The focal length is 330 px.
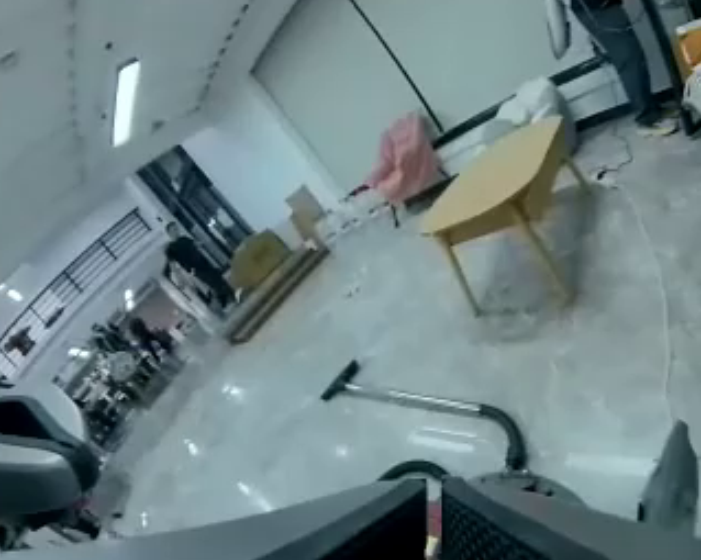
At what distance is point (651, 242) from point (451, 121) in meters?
2.672

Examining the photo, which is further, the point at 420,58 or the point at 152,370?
the point at 152,370

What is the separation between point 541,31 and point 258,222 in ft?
17.113

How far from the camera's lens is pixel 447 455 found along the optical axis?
87.0 cm

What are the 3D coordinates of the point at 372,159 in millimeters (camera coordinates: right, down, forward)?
(234, -1473, 4000)

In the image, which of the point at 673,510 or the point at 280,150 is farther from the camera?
the point at 280,150

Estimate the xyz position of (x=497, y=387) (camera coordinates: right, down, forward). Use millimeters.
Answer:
(457, 338, 936)

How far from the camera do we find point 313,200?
4.866 meters

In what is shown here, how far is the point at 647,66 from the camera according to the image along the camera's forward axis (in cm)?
137.8

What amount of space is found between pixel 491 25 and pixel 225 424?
12.684 ft

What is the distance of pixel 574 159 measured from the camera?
1.896 m

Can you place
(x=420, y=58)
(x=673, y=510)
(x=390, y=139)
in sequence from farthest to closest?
(x=390, y=139) > (x=420, y=58) > (x=673, y=510)

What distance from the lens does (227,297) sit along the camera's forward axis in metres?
6.115

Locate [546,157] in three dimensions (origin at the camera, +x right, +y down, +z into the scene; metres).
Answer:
(0.647, -0.444, 0.990)

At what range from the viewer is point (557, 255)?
1243 mm

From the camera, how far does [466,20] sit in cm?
241.1

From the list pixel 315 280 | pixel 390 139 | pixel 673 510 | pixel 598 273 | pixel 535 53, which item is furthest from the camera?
pixel 315 280

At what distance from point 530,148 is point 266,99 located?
13.102 ft

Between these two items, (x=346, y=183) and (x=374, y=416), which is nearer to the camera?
(x=374, y=416)

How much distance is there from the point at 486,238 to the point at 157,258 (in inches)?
226.81

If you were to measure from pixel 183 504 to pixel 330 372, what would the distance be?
4.539 ft

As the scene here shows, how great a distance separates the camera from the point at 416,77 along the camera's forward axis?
9.954 ft

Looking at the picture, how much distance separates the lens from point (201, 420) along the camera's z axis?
2954mm
